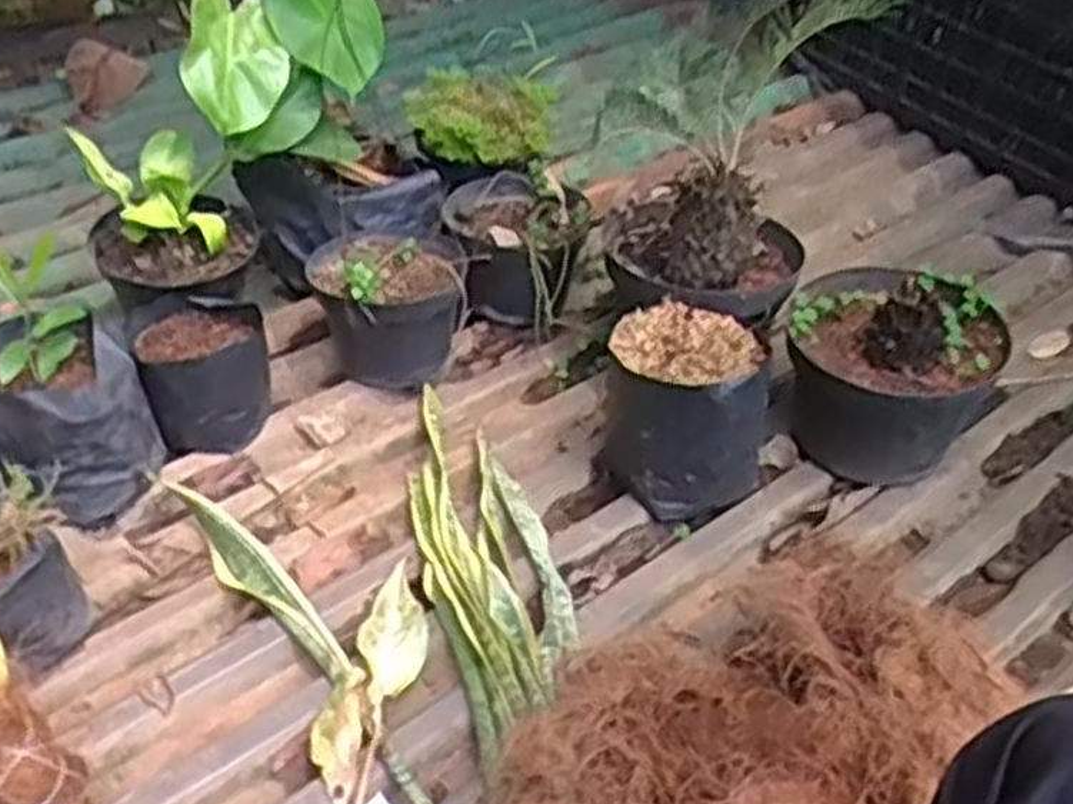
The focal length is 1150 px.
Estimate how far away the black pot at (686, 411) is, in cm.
116.2
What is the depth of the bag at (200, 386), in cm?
119.3
